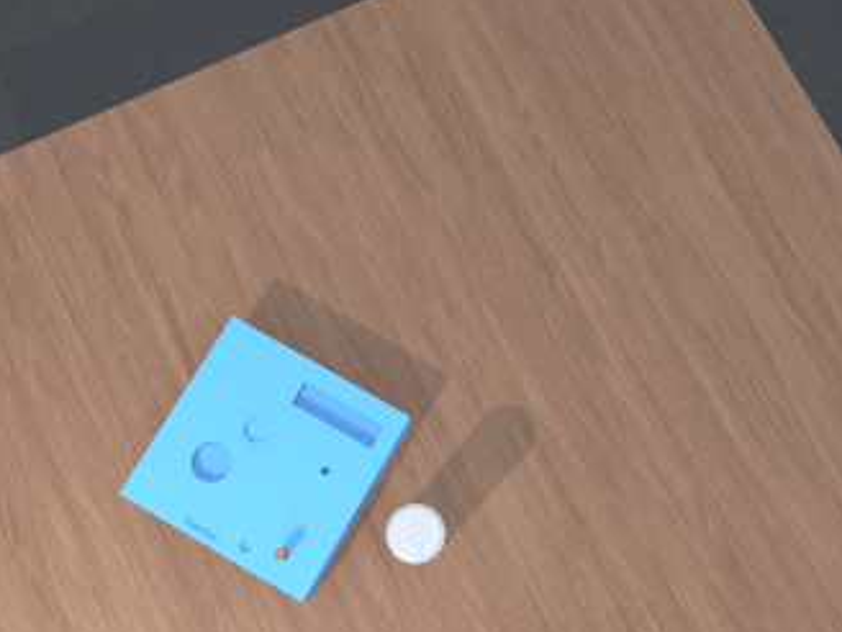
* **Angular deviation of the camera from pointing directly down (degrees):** 15
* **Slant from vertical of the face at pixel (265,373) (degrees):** 90
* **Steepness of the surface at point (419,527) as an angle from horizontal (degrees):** 0
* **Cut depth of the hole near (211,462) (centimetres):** 1
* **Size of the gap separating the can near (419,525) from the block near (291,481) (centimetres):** 4
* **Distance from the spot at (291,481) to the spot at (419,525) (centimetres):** 15
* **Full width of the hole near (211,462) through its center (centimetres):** 4
